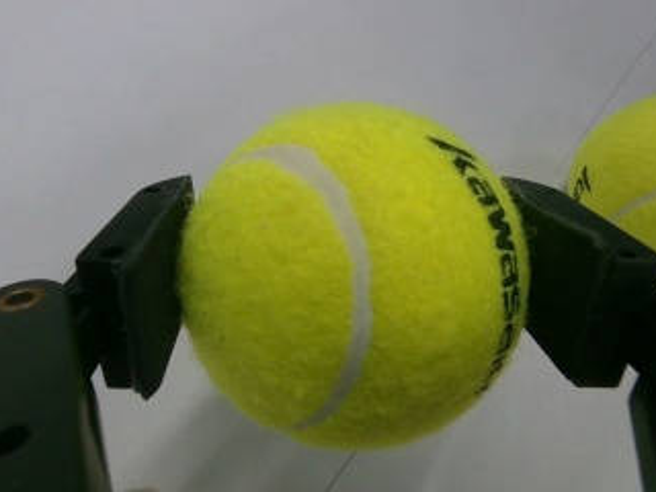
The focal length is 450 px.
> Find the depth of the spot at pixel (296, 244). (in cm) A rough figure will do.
Approximately 7 centimetres.
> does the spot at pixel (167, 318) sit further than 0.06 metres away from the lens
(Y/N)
Y.
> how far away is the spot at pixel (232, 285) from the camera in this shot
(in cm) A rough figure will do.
Approximately 8 centimetres.
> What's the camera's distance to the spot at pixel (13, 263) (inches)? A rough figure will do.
Approximately 6 inches.
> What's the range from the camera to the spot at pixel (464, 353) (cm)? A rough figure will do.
Approximately 8 centimetres.
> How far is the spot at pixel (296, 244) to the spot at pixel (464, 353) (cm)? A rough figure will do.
Approximately 3 centimetres.
